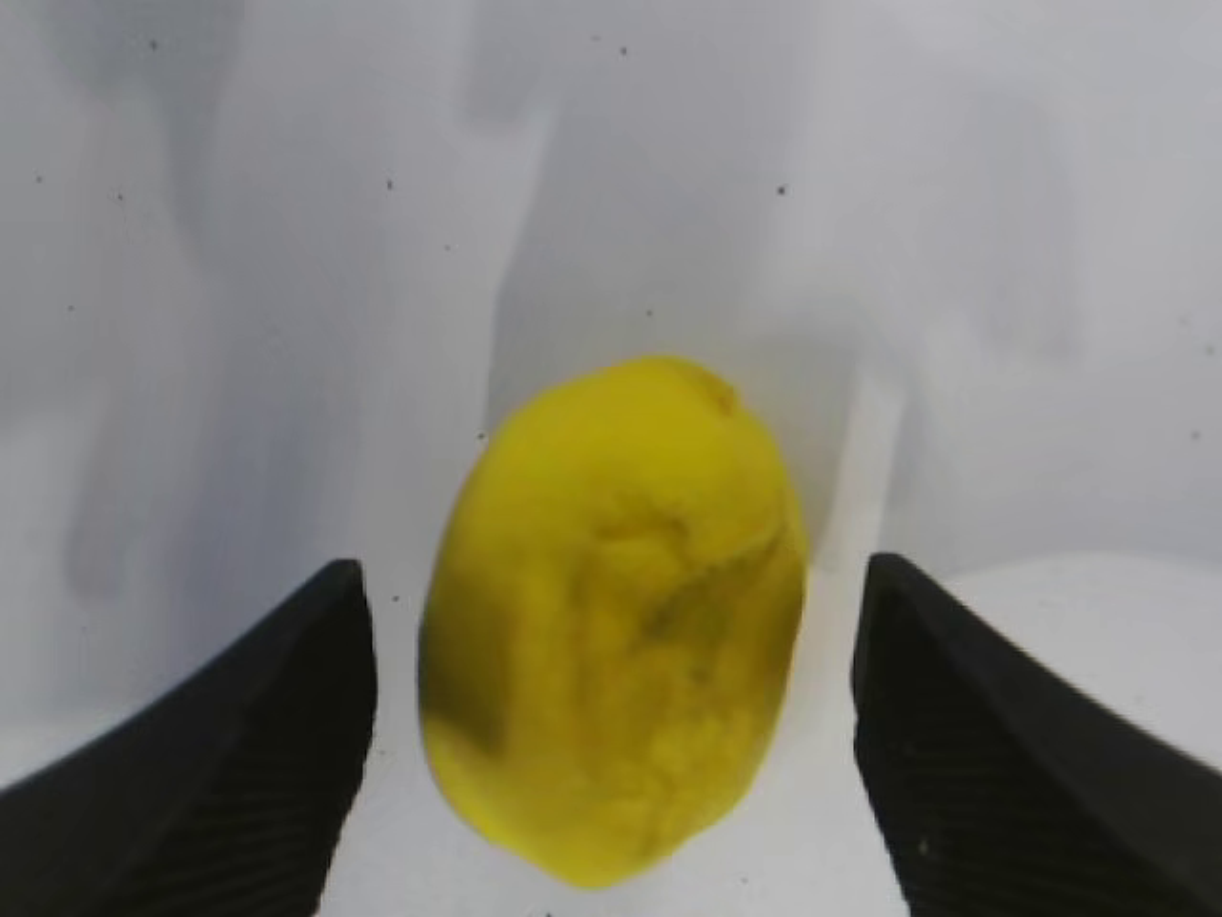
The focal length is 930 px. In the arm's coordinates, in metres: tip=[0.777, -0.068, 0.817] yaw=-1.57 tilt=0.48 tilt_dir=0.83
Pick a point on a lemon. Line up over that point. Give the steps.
Lemon: at (611, 612)
Where the gripper would land: (606, 620)
Error right in the picture ≈ 0.004 m
Error up in the picture ≈ 0.003 m
Picture right, in the arm's axes = (cos(yaw), sin(yaw)) = (cos(-1.57), sin(-1.57)) = (0.001, -1.000)
Picture up, in the arm's axes = (-sin(yaw), cos(yaw)) = (1.000, 0.001)
Move = error right × picture right + error up × picture up = 0.004 × (0.001, -1.000) + 0.003 × (1.000, 0.001) = (0.003, -0.004) m
Target = tip + move = (0.777, -0.068) + (0.003, -0.004) = (0.780, -0.072) m
Length of the move = √(0.003² + (-0.004)²) = 0.005 m
Lined up before moving (within 0.02 m)? 0.005 < 0.02, so yes
